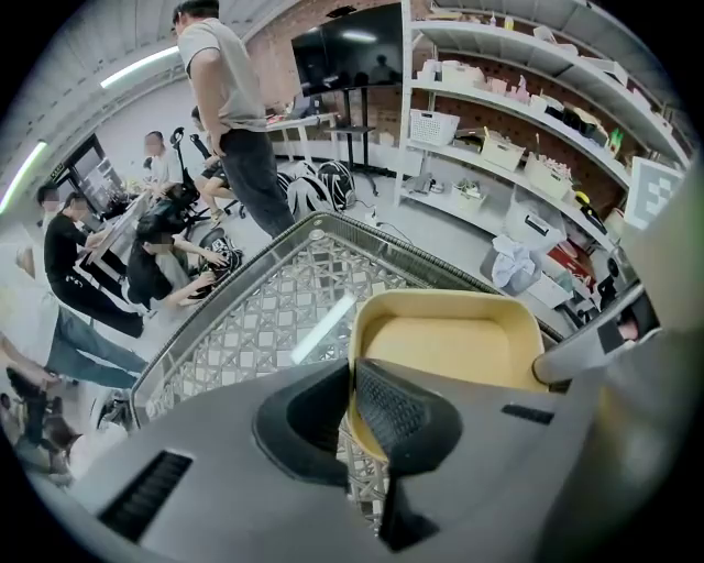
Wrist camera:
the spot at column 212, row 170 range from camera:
1.22 m
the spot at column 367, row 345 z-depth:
0.14 m
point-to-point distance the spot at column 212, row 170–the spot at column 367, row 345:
2.12 m
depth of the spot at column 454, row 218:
1.30 m
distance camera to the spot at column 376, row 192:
1.55 m
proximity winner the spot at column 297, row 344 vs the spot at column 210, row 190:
The spot at column 297, row 344
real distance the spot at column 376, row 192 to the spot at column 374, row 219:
0.45 m
